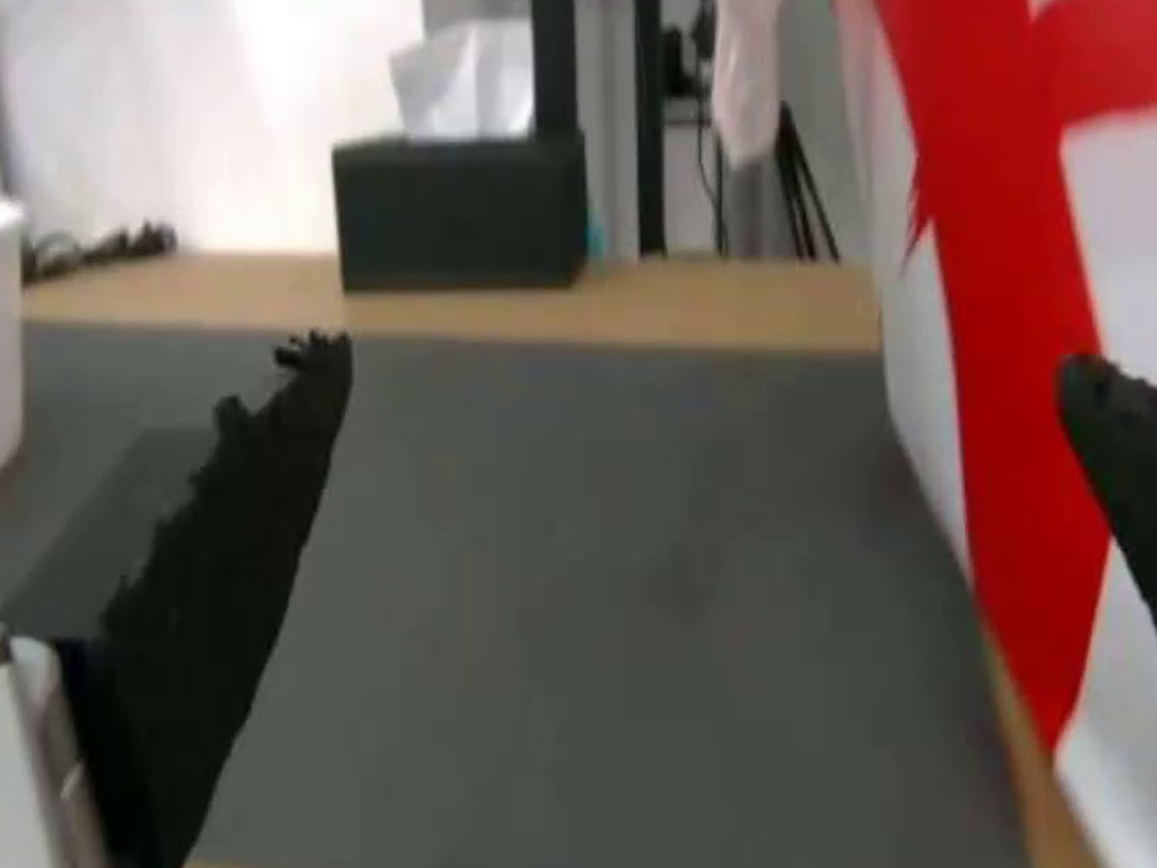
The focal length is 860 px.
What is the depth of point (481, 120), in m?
0.759
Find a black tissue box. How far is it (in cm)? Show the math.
Pixel: (483, 212)
Edge pixels: (338, 217), (586, 207)
Span in pixels = sqrt((586 - 338)^2 + (217 - 207)^2) = 248 px
True span: about 21.3 cm
Depth = focal length * true span / span in pixels = 860 * 21.3 / 248 = 73.9 cm
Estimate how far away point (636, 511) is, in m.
0.375
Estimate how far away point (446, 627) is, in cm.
30.6
